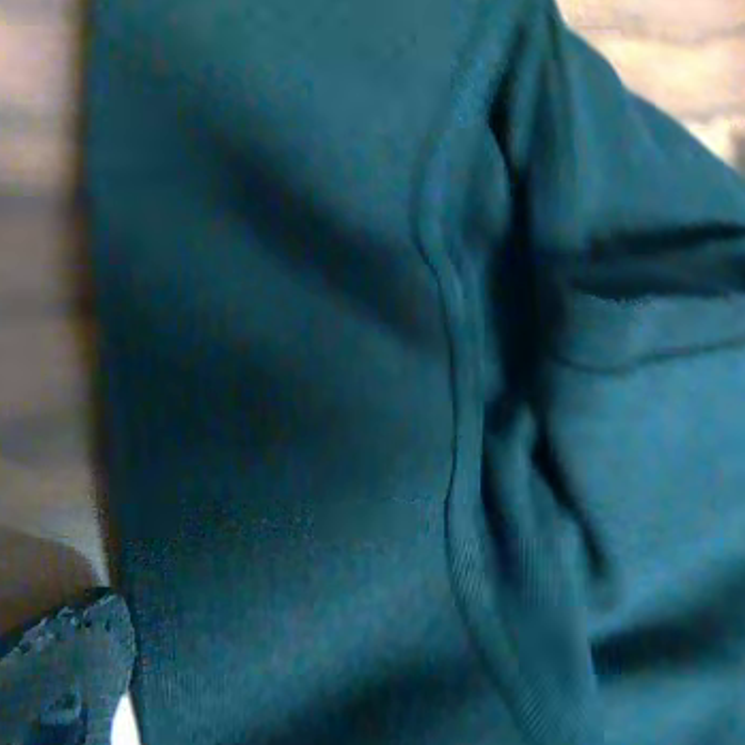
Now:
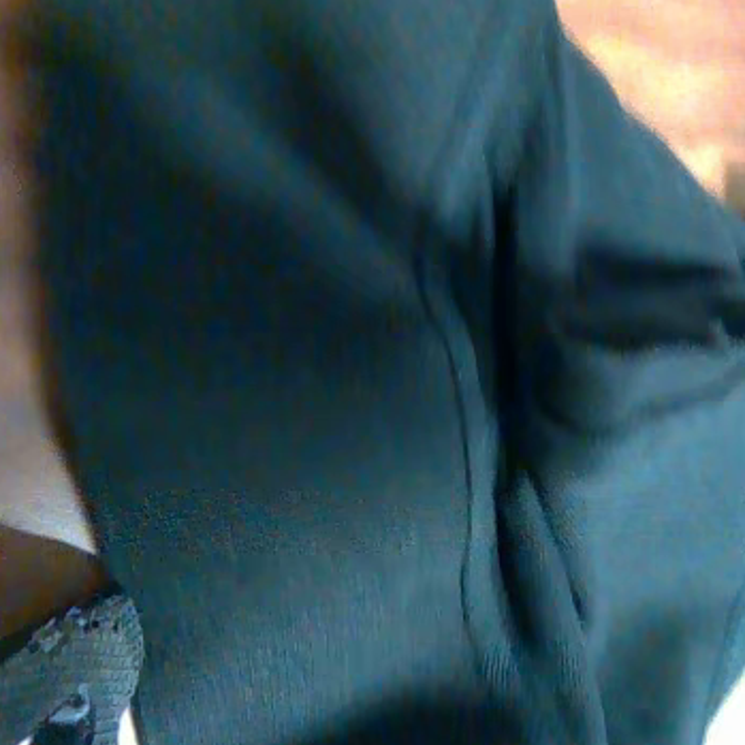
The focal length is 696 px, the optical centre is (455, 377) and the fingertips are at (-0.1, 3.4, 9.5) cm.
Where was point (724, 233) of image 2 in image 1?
[740, 195]
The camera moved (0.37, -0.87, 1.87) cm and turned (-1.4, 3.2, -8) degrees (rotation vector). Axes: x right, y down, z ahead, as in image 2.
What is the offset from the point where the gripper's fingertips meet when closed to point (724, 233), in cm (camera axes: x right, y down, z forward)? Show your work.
Same point in image 1: (740, 195)
Lens distortion: small
Without the rotation = (740, 195) rotated by (1.4, -3.2, 8) degrees = (720, 219)
Disparity in y = 219 - 233 = -14 px
Pixels from centre = 219 - 377 = -158 px
Depth = (focal length · move down - pixels from centre · move ahead) / disparity = (696 · (-0.87) - (-158) · 1.87) / (-14) = (-605.52 - (-295.46)) / (-14) = -310.06 / (-14) = 22.1 cm
Right of the camera = (x - centre x) · depth / focal length = (724 - 455) · 22.1 / 696 = 8.5 cm
Down from the camera = (y - centre y) · depth / focal length = (233 - 377) · 22.1 / 696 = -4.6 cm
Offset = (right, down, depth) - fingertips = (8.5, -4.6, 22.1) - (-0.1, 3.4, 9.5) = (8.6, -8.0, 12.6) cm
Between the fingers? no
